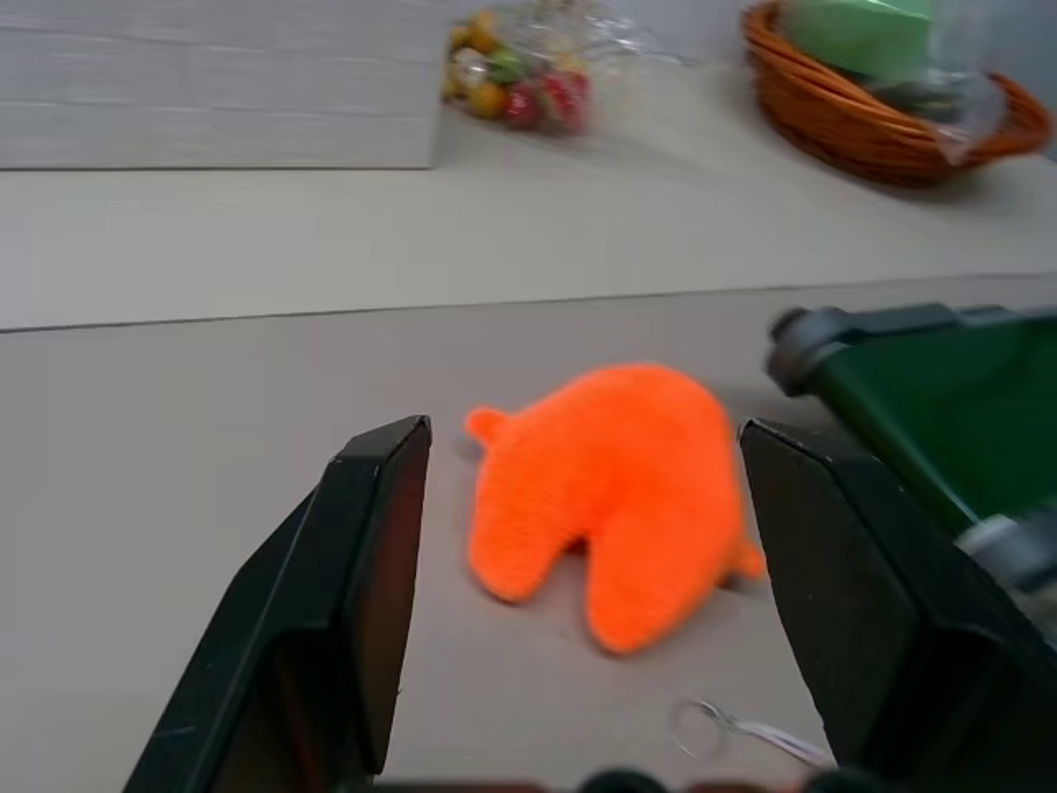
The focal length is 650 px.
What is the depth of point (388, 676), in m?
0.075
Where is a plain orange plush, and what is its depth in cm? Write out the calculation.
Location: (620, 496)
Endpoints: (575, 379), (636, 651)
Size in the image = √((636 − 575)² + (651 − 379)²) = 279 px
Physical size ≈ 9.3 cm
Depth = focal length × physical size ÷ size in the image = 650 × 9.3 ÷ 279 = 21.7 cm
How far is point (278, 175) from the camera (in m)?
0.360
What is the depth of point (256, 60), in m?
0.317
